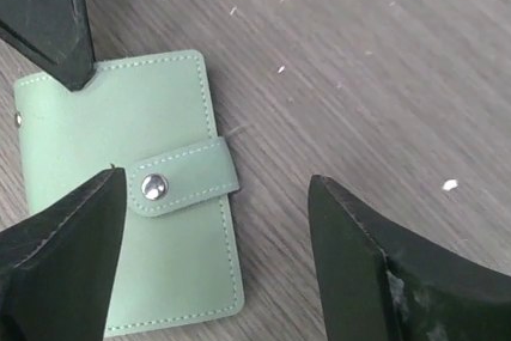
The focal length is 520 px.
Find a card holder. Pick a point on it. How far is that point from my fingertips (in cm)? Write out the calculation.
Where the fingertips would meet: pixel (211, 186), depth ≈ 14.9 cm
Card holder: pixel (132, 125), depth ≈ 20.0 cm
Forward = object depth − fingertip depth = 20.0 − 14.9 = 5.1 cm
Right of the fingertips ≈ -3.2 cm
Down from the fingertips ≈ -1.8 cm
Distance = √(forward² + right² + down²) = √(5.1² + (-3.2)² + (-1.8)²) = 6.3 cm
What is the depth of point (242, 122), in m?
0.216
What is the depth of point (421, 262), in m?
0.083
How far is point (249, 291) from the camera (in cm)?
20.1
